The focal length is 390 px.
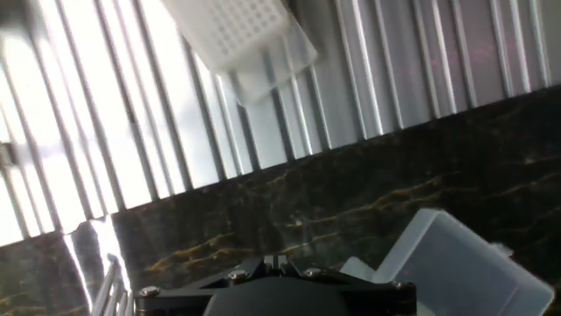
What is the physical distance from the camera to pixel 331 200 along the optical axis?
0.447m

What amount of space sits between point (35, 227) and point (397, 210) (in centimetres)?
41.1

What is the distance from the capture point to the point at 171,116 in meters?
0.431

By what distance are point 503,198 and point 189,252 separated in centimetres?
36.0

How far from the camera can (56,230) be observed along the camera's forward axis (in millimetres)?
451

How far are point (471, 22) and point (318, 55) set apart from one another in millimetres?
163

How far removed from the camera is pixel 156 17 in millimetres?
413

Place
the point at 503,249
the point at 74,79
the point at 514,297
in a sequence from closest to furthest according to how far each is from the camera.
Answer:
the point at 514,297 < the point at 74,79 < the point at 503,249

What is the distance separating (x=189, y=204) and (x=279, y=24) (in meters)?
0.221

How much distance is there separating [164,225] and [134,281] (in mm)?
77

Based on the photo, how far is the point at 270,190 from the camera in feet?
1.460

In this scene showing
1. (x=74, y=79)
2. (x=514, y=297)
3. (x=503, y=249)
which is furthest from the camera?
(x=503, y=249)

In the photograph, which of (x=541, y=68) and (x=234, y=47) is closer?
(x=234, y=47)

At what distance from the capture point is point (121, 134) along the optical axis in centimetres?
43.4

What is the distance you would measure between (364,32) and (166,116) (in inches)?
9.07

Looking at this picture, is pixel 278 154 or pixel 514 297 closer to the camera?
pixel 514 297

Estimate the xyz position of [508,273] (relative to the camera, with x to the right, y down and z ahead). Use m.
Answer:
(0.200, 0.105, 0.353)

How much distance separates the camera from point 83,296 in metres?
0.463

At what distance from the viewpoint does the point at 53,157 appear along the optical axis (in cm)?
43.8

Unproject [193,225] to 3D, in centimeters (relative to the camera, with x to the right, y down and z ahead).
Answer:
(-10.2, 8.0, 45.1)

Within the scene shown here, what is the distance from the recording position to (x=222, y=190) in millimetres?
445

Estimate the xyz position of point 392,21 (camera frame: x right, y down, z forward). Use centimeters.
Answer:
(11.4, -13.9, 41.7)

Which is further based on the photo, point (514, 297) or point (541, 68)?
point (541, 68)
